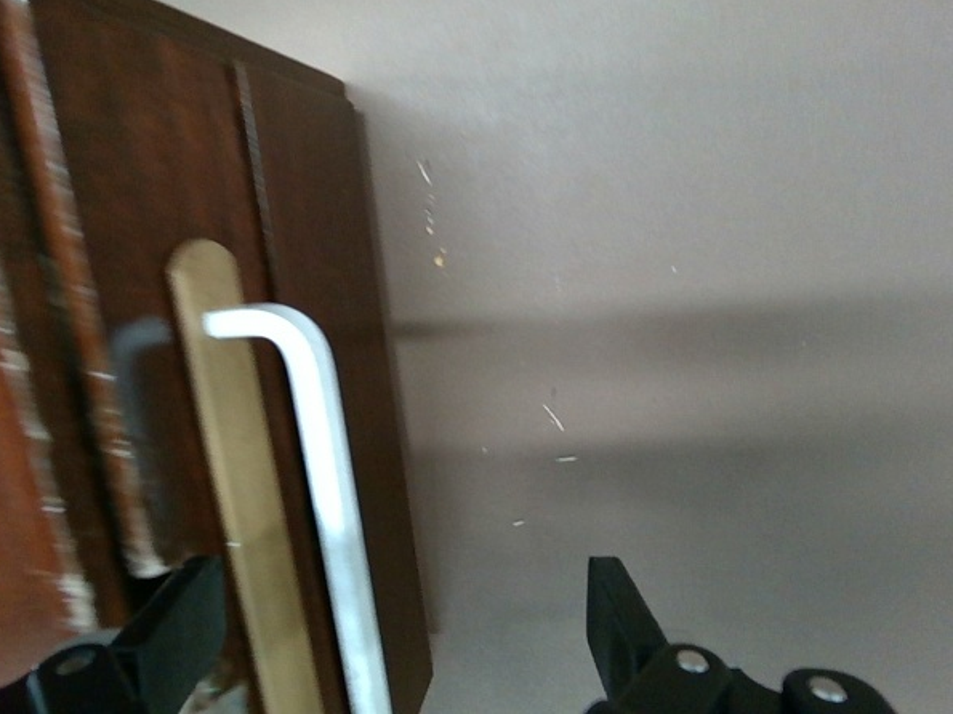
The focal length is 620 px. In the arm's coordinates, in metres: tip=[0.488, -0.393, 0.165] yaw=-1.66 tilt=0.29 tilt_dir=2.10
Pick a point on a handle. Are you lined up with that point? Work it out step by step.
Handle: pixel (329, 489)
Where the gripper would land: (503, 374)
Error right in the picture ~ -0.026 m
Error up in the picture ~ 0.015 m, ignoring height (the point only appears below the landing spot because of the viewpoint)
Picture right, in the arm's axes = (cos(yaw), sin(yaw)) = (cos(-1.66), sin(-1.66)) = (-0.089, -0.996)
Picture up, in the arm's axes = (-sin(yaw), cos(yaw)) = (0.996, -0.089)
Move = error right * picture right + error up * picture up = -0.026 * (-0.089, -0.996) + 0.015 * (0.996, -0.089) = (0.017, 0.025) m
Goal = tip + move = (0.488, -0.393) + (0.017, 0.025) = (0.505, -0.368) m
Length of the move = sqrt(0.017**2 + 0.025**2) = 0.030 m
Lined up (within 0.02 m)? 0.030 >= 0.02, so no
